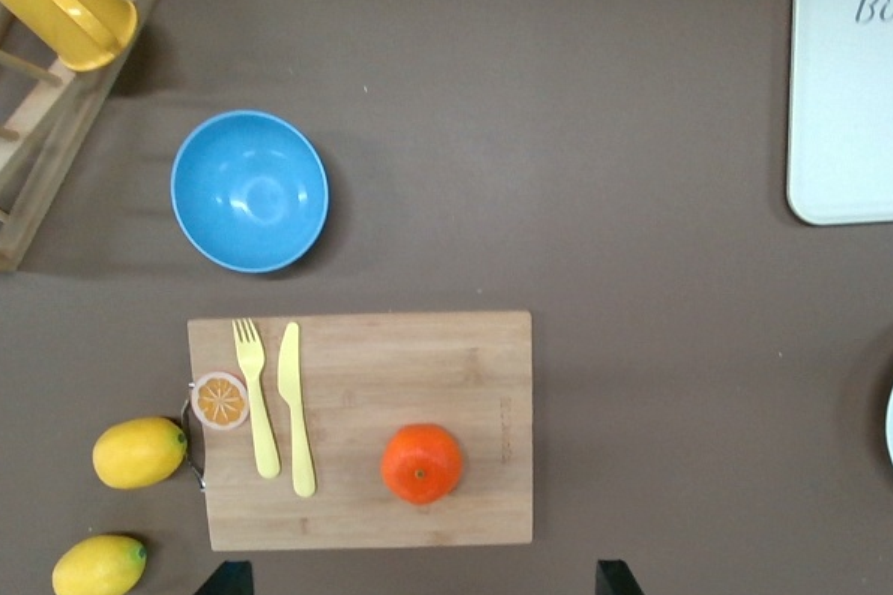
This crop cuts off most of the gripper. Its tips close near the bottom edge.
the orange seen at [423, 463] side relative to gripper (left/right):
left
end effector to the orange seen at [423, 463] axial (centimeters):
35.1
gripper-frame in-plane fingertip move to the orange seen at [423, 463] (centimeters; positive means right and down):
-2.6, 6.7
